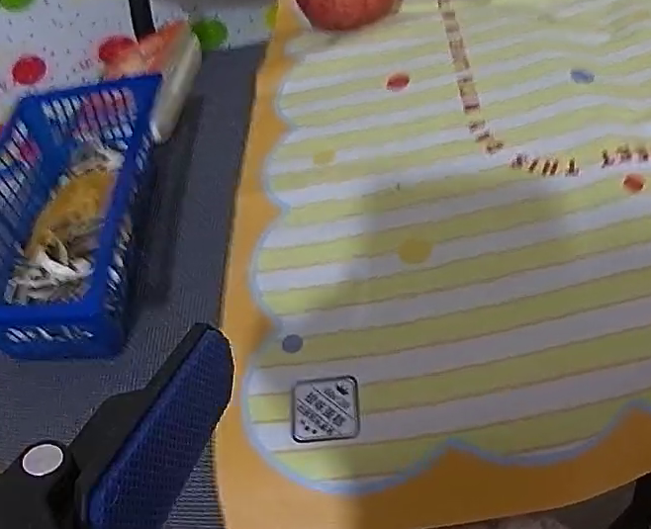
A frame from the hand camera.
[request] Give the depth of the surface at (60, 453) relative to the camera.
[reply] Around 8.1 cm
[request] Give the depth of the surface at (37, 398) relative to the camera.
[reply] Around 29.3 cm
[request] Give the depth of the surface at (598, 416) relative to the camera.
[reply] Around 22.5 cm
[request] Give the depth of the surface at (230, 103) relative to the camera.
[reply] Around 41.2 cm
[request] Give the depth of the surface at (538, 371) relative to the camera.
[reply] Around 23.9 cm
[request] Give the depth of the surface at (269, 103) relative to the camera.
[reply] Around 39.8 cm
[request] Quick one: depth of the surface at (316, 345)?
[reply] Around 27.6 cm
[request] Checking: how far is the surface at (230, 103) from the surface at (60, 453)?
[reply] Around 36.0 cm
